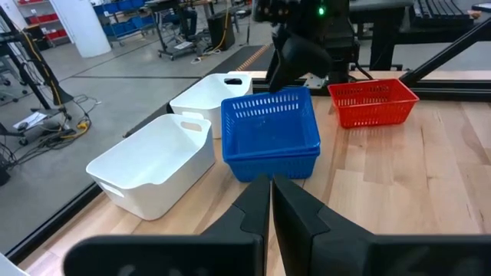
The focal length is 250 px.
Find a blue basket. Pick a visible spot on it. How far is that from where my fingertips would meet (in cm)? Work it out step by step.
Where the fingertips would meet: at (270, 183), depth ≈ 11.0 cm
Blue basket: at (270, 129), depth ≈ 46.1 cm
Forward = object depth - fingertip depth = 46.1 - 11.0 = 35.1 cm
Right of the fingertips ≈ 3.2 cm
Down from the fingertips ≈ -3.8 cm
Total distance = sqrt(forward^2 + right^2 + down^2) = sqrt(35.1^2 + 3.2^2 + (-3.8)^2) = 35.4 cm
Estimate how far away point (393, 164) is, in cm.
41.1
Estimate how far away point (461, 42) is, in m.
0.479
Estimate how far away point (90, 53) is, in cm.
513.9
